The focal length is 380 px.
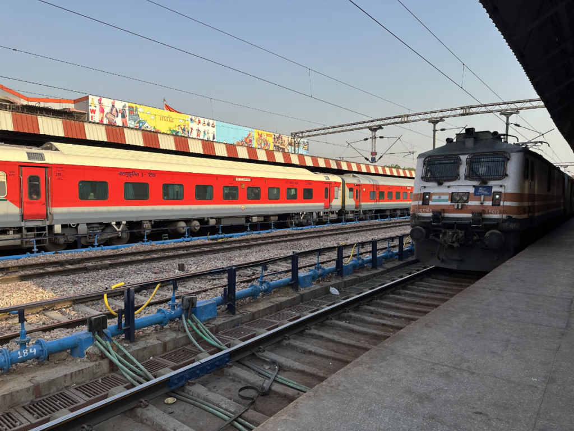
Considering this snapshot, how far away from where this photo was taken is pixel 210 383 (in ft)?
14.2

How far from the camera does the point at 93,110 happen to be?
54938mm

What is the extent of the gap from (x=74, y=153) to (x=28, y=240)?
3518mm

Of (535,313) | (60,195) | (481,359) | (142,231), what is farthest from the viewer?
(142,231)

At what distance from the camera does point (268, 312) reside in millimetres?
6746

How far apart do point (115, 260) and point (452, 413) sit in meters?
11.0

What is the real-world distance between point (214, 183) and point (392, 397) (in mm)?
16792

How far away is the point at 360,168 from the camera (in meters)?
40.0

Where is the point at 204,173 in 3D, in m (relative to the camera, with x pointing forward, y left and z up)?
(18.67, 4.02, 2.06)

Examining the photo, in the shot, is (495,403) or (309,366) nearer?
(495,403)

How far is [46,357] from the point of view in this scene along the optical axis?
433 centimetres

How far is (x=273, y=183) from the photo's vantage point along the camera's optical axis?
22703mm

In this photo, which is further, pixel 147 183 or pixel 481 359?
pixel 147 183

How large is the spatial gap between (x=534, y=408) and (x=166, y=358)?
3991 millimetres

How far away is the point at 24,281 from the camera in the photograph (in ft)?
30.5

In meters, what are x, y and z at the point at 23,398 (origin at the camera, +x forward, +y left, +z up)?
(3.86, 2.65, -1.84)

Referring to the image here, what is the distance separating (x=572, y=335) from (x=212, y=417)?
170 inches

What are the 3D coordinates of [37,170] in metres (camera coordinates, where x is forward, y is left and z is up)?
(12.98, 8.45, 1.51)

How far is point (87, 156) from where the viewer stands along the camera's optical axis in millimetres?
14438

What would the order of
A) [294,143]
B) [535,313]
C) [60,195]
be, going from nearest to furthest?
[535,313], [60,195], [294,143]

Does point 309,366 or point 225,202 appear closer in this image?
point 309,366

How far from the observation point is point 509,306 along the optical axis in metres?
5.87

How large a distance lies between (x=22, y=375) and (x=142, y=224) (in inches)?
522
